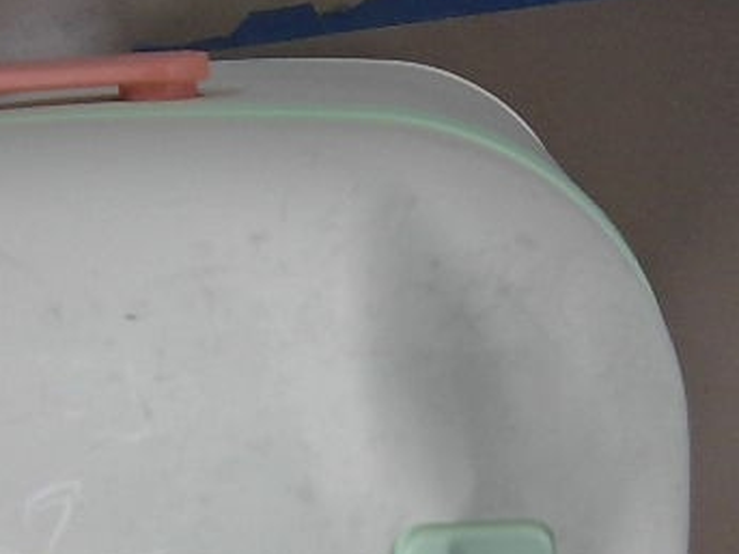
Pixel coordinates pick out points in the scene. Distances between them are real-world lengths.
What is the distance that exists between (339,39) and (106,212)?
17.7 cm

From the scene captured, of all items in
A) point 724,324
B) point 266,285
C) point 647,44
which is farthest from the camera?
point 724,324

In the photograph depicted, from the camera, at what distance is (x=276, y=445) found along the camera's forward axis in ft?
0.501

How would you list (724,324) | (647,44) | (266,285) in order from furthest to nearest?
(724,324) → (647,44) → (266,285)

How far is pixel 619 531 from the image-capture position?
15.8 cm

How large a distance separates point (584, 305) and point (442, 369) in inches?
0.96

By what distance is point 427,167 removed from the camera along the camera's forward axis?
15.2 cm

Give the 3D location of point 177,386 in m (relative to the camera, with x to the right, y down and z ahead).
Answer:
(-0.029, 0.017, 0.152)

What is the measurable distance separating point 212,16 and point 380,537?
0.205 metres

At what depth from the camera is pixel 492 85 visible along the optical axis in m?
0.313

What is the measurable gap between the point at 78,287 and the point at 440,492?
0.063 meters

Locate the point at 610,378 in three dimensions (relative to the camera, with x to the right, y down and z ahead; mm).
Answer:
(38, 16, 154)

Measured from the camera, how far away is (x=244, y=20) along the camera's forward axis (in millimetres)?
313

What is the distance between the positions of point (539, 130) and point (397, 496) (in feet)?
0.617

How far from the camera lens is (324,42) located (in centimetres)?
31.3

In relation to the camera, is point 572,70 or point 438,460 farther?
point 572,70

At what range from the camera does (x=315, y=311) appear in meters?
0.148

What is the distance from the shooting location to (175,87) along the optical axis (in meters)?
0.180

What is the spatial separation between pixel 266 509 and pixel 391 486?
2.0cm

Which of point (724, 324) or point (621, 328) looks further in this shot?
point (724, 324)

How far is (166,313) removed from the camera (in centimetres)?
15.0

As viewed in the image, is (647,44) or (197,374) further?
(647,44)

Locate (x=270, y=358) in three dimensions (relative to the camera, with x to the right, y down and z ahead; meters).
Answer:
(-0.015, 0.012, 0.149)
